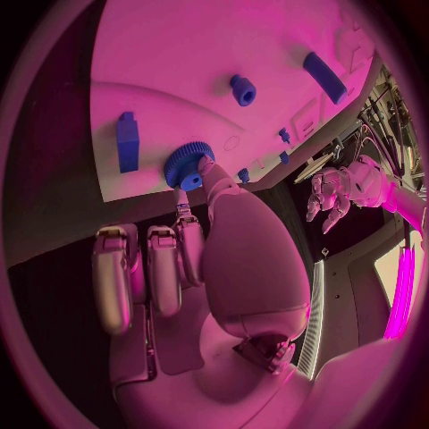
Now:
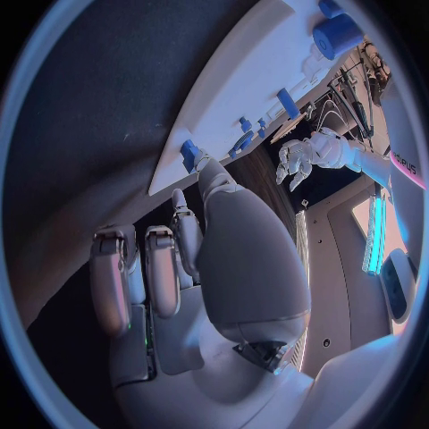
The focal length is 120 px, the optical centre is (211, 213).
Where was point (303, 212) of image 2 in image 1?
[322, 262]
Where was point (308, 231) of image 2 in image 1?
[326, 285]
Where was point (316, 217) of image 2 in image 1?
[336, 269]
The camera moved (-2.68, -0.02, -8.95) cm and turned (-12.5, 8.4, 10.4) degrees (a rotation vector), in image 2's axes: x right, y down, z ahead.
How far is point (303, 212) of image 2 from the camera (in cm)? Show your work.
Same point in image 1: (322, 262)
Lens distortion: too large to triangulate
Depth by eye ≈ 234.5 cm
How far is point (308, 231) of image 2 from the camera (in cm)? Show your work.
Same point in image 1: (326, 285)
Lens distortion: too large to triangulate
Depth by eye ≈ 184.8 cm
